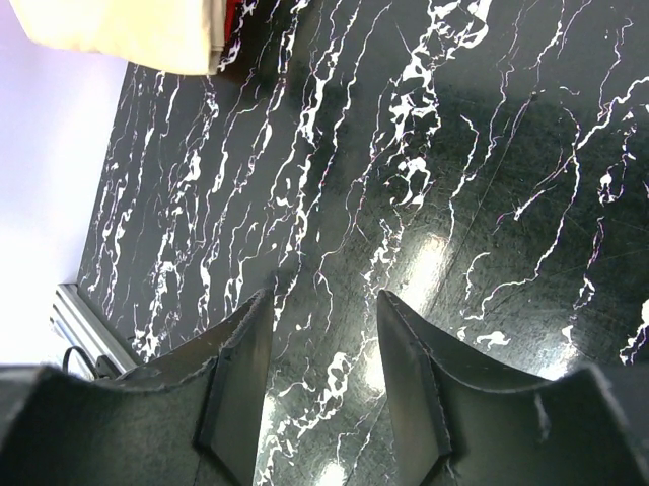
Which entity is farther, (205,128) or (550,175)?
(205,128)

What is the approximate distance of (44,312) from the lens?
2.467ft

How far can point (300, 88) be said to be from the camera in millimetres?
411

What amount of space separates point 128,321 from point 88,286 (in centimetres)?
14.2

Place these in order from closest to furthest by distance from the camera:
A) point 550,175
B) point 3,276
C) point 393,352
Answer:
point 393,352 → point 550,175 → point 3,276

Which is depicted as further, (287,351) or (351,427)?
(287,351)

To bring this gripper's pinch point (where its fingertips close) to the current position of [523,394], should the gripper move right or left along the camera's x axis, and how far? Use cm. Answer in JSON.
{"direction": "right", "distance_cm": 2.3}

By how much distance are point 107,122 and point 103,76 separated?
0.072m

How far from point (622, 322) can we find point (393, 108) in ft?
0.773

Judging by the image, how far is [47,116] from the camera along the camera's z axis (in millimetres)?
610

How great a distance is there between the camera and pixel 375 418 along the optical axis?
1.157 feet

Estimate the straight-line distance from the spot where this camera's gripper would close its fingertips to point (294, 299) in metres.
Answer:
0.264

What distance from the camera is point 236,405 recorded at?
9.2 cm

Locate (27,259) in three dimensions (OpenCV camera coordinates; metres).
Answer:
(-0.526, 0.022, 0.686)

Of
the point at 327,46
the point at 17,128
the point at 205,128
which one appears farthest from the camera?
the point at 17,128

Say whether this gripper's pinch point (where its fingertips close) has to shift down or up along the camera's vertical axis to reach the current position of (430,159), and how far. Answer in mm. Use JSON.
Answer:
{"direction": "up", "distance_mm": 92}

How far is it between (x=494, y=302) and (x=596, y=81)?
16.6cm

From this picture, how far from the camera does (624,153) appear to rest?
25.3cm

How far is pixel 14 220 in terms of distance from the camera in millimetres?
644

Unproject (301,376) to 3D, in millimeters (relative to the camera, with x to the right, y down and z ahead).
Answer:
(-27, 131, 402)

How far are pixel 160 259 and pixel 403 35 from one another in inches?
16.31

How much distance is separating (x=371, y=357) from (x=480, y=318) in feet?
0.342

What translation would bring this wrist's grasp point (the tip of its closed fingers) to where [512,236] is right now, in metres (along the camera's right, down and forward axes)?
(0.137, -0.027, 0.142)

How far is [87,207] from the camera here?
0.681 m

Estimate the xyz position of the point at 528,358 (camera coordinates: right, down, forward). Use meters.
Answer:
(0.144, 0.080, 0.283)

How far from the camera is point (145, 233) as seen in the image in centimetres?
57.5

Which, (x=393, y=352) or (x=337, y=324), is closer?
(x=393, y=352)
